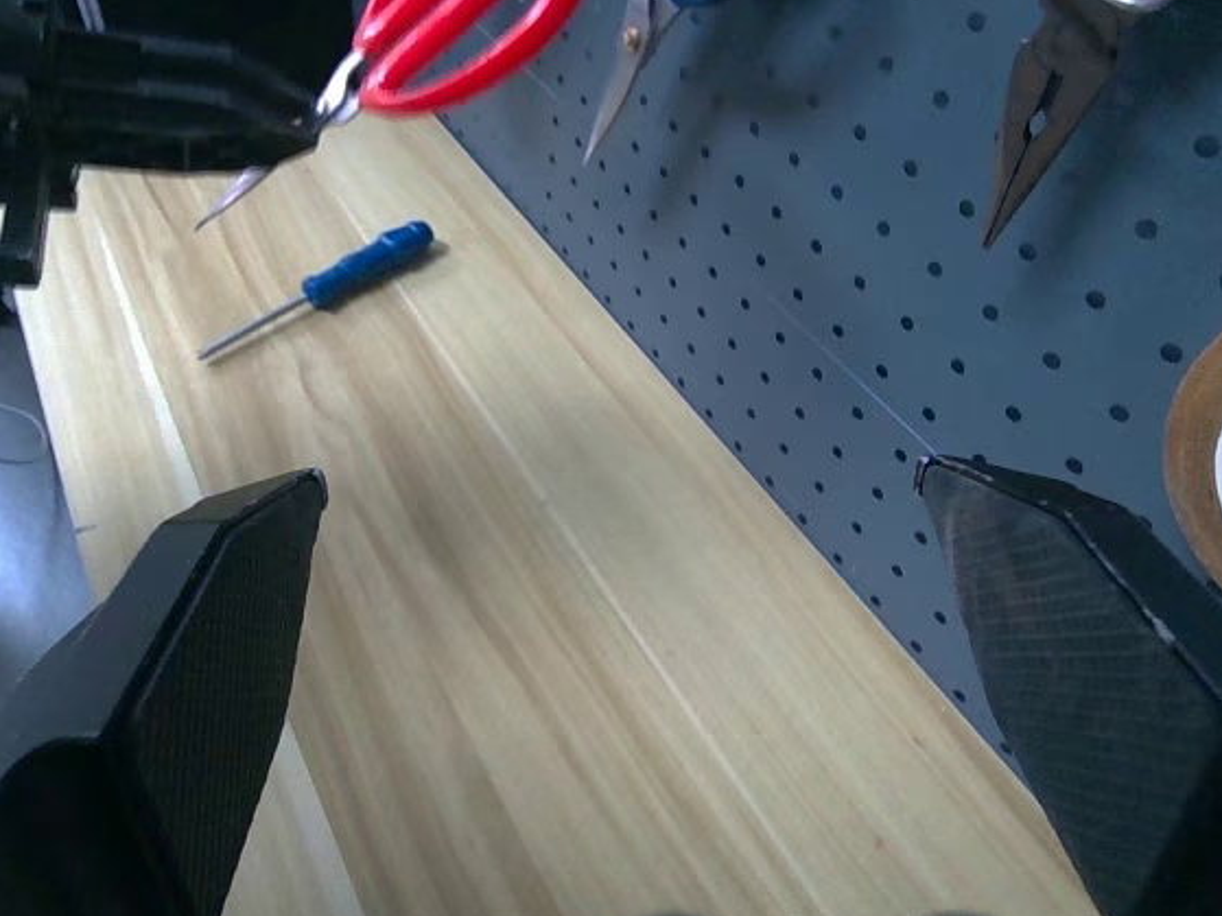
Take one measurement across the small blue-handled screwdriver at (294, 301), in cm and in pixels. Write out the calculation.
Real span ≈ 14.7 cm
Opposite edges: (204, 348), (431, 231)
Apparent span = √((431 − 204)² + (348 − 231)²) = 255 px
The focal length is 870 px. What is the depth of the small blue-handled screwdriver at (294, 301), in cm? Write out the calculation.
Distance from the camera = focal length × real span ÷ apparent span = 870 × 14.7 ÷ 255 = 50.2 cm
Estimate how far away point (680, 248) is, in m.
0.401
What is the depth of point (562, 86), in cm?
44.8
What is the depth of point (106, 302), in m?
0.477
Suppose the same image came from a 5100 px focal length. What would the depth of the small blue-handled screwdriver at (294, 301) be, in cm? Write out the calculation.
Distance from the camera = focal length × real span ÷ apparent span = 5100 × 14.7 ÷ 255 = 294.0 cm
